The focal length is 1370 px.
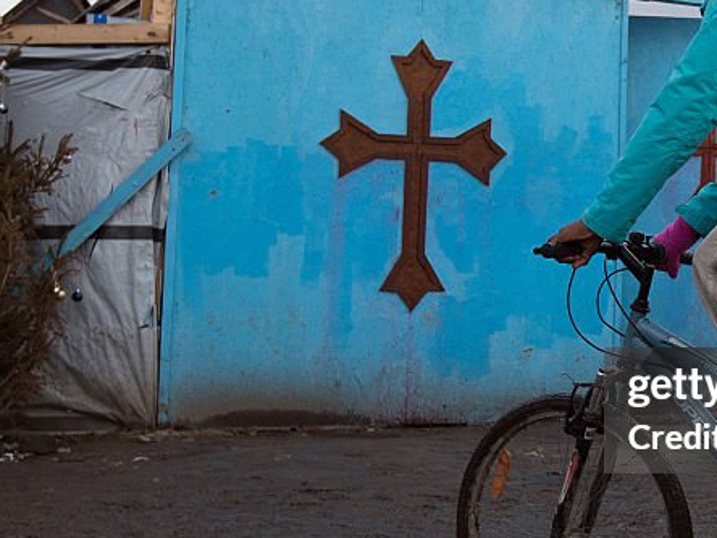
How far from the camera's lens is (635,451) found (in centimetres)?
344

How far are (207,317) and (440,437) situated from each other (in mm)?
1512

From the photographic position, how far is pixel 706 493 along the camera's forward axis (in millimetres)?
5164

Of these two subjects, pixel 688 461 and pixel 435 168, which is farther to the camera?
pixel 435 168

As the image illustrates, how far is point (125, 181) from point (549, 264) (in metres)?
2.68

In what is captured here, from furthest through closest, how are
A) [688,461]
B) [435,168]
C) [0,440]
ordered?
1. [435,168]
2. [0,440]
3. [688,461]

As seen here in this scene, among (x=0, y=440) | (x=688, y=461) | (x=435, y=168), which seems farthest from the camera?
(x=435, y=168)

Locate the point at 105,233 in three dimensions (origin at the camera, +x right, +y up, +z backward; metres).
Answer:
(-1.43, 0.20, -7.89)

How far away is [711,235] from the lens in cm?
327

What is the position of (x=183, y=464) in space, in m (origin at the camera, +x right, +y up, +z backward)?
(-0.84, -0.94, -6.72)

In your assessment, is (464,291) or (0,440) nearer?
(0,440)

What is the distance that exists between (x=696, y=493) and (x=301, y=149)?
3.99 metres

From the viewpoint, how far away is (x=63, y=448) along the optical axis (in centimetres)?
726

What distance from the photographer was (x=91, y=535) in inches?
201

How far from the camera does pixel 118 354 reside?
7867 millimetres

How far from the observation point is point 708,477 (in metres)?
3.80

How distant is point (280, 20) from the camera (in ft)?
26.8

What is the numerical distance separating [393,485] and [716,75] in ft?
10.9

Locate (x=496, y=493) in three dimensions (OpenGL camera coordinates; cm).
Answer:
(38, -61, -371)

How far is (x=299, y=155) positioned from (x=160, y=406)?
5.48 feet

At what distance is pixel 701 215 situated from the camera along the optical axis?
3.83 meters

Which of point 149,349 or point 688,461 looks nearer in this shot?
point 688,461

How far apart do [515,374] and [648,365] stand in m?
5.17
